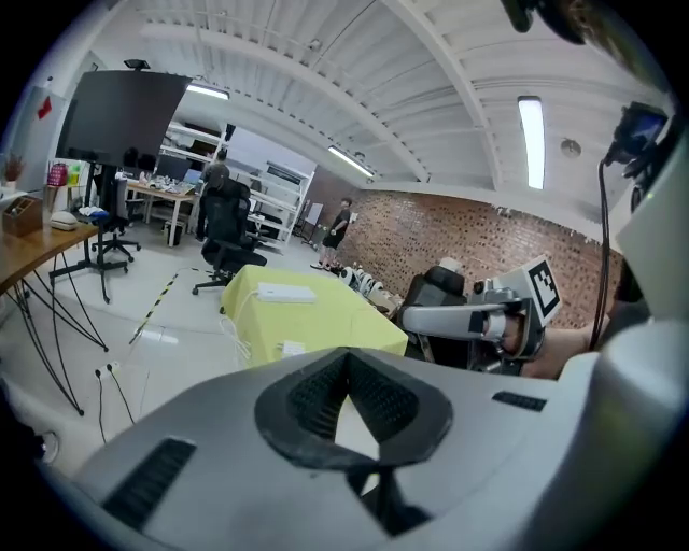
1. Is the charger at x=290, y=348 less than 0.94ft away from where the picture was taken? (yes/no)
No.
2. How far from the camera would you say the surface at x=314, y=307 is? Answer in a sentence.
The depth is 2.1ft.
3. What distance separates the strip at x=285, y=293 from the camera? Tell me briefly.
About 1.9ft from the camera.
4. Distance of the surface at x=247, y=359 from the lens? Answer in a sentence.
It's 1.8ft away.
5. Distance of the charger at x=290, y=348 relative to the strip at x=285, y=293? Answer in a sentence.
It comes to 0.8ft.
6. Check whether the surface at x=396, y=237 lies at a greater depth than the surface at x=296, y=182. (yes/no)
No.
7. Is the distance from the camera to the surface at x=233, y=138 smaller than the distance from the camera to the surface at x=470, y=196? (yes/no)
No.
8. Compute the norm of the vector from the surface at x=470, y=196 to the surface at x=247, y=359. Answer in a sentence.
I get 11.1ft.
